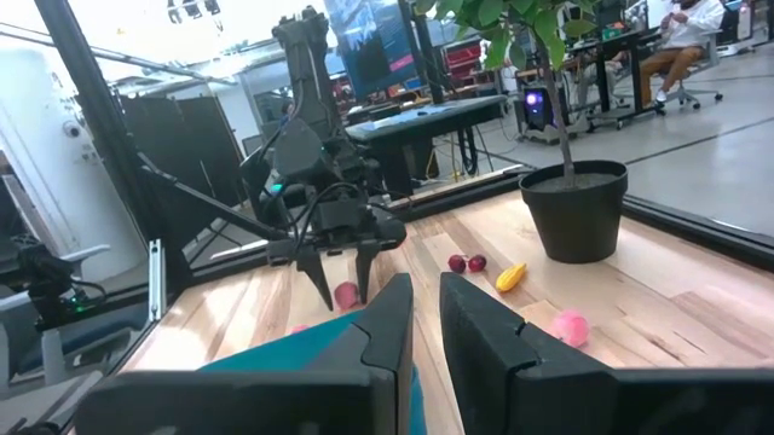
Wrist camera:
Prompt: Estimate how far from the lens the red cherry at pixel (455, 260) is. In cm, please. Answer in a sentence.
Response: In this image, the depth of the red cherry at pixel (455, 260) is roughly 52.6 centimetres.

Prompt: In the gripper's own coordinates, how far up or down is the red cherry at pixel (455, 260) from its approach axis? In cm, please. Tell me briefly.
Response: It's 18.1 centimetres down in the gripper's frame.

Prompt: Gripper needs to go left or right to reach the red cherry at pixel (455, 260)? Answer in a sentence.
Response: Relative to my fingers, the red cherry at pixel (455, 260) is on my right.

